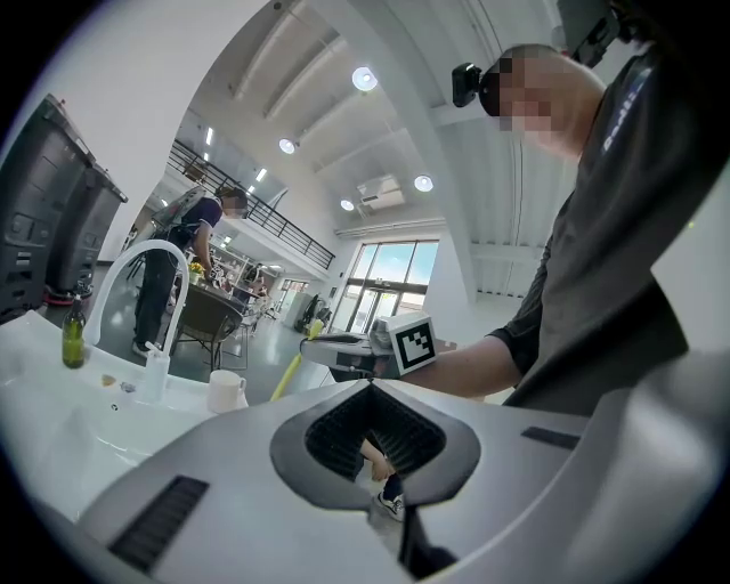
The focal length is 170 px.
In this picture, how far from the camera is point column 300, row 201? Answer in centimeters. Maybe 547.0 centimeters.
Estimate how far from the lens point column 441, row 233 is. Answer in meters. Around 4.677 meters.
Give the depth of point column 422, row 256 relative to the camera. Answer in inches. It's about 200.7 inches away.
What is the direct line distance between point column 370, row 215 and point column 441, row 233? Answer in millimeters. roughly 2704 millimeters
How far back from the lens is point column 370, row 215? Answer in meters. About 5.994 meters.
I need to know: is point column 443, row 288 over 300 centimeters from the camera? yes
